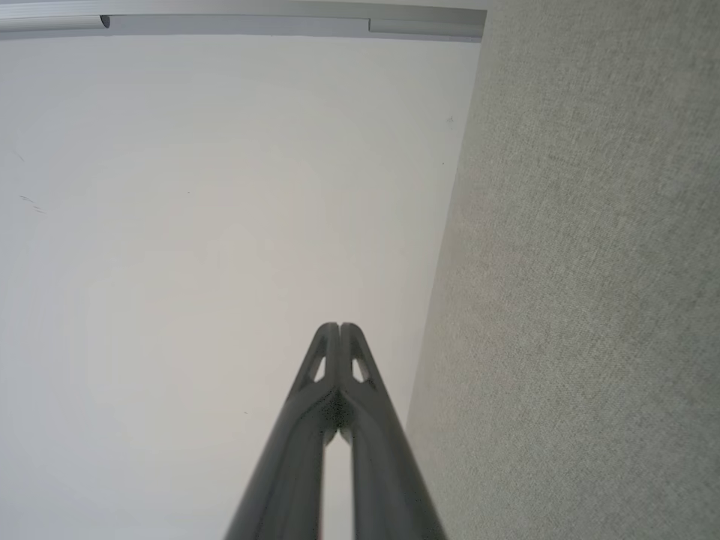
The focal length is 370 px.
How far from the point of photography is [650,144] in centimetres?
14.8

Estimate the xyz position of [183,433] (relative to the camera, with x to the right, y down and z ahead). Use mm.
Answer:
(-375, 347, 761)

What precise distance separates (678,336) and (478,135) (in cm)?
20.9

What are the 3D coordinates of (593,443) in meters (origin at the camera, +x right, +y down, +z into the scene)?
(0.108, 0.080, 0.176)

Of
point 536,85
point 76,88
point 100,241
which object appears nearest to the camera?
point 536,85

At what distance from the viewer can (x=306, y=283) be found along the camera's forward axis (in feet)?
2.229

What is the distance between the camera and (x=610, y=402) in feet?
0.548

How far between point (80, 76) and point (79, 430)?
711 mm

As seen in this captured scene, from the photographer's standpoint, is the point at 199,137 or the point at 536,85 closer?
the point at 536,85

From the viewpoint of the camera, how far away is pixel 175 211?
596 millimetres

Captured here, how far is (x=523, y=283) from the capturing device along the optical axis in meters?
0.230

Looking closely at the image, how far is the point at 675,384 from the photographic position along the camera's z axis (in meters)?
0.139

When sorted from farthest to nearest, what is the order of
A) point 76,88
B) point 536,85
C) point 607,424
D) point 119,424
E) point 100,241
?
1. point 119,424
2. point 100,241
3. point 76,88
4. point 536,85
5. point 607,424

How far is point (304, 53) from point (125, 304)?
533 millimetres

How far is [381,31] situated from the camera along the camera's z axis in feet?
1.724

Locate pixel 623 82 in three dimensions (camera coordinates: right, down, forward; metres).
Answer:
(0.111, -0.079, 0.159)

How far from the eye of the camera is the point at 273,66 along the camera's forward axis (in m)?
0.525

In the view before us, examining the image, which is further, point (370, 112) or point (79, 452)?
point (79, 452)

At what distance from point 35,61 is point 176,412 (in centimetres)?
65.9

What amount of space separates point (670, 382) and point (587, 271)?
2.26 inches

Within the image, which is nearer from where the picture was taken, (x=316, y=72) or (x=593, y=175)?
(x=593, y=175)

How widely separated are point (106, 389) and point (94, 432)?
0.404 ft

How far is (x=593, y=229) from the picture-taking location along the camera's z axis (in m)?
0.176
